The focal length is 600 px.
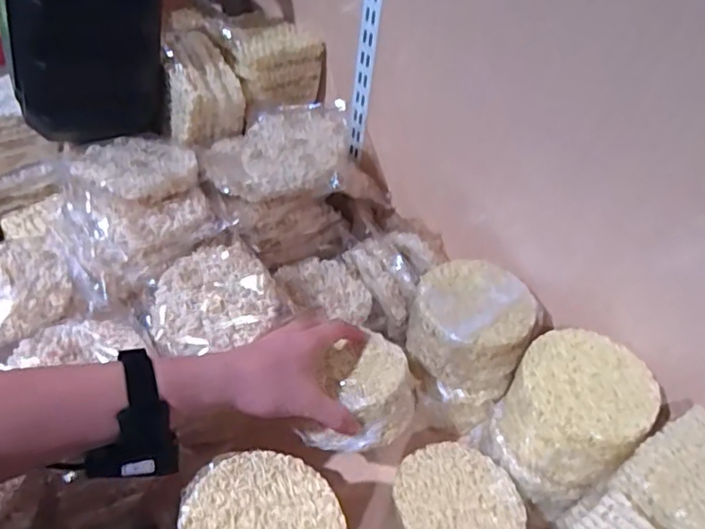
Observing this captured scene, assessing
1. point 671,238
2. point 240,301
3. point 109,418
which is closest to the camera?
point 109,418

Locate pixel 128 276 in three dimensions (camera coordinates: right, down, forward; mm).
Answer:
(-223, 12, 582)

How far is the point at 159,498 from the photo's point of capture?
556mm

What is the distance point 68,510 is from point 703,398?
550mm

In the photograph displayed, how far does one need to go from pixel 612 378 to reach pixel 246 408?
32.1 cm

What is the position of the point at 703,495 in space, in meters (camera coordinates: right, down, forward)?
(0.259, 0.171, 0.456)

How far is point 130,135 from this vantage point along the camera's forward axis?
66.3 centimetres

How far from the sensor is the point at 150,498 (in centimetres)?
55.4

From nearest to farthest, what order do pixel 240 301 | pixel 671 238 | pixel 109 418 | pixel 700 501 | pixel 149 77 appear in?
pixel 109 418
pixel 700 501
pixel 671 238
pixel 240 301
pixel 149 77

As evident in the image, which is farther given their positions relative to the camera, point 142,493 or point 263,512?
point 142,493

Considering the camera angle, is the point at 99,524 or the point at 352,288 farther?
the point at 352,288

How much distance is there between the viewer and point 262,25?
0.748m

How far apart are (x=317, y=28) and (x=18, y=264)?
0.447 metres

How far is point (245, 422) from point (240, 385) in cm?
13.6

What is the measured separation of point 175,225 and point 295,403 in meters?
0.229

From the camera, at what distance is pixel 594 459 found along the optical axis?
516 mm

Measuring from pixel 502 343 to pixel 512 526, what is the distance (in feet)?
0.517

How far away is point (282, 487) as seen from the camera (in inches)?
17.19

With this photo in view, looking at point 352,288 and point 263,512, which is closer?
point 263,512

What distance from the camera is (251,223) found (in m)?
0.663

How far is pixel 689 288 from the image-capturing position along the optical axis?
50.1cm

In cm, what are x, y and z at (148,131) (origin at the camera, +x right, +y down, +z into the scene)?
(-23.4, -15.3, 67.3)

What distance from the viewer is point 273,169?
2.078 feet
